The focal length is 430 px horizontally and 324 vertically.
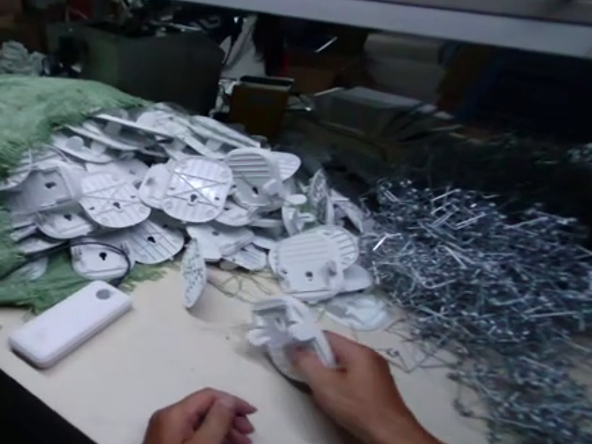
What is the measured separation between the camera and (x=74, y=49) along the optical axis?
2.441ft

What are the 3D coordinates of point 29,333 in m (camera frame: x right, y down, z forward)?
(-0.299, 0.170, 0.423)

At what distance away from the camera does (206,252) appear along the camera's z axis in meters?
0.552

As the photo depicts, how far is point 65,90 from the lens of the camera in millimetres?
571

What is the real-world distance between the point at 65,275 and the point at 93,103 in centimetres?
33.9

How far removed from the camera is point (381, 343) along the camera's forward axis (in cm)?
57.9

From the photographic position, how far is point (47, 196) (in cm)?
52.2

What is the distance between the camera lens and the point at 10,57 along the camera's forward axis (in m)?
2.142

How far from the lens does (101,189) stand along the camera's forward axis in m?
0.565

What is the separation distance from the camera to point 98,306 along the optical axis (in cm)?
48.3

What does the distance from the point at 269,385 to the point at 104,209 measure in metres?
0.359

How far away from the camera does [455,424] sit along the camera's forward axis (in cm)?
50.8

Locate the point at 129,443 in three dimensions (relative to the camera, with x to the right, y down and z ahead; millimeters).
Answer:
(-157, 285, 378)

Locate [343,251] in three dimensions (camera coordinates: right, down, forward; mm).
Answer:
(57, 54, 621)

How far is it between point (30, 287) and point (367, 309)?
0.447m

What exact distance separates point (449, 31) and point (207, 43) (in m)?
0.672

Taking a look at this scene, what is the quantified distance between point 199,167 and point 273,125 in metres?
0.481
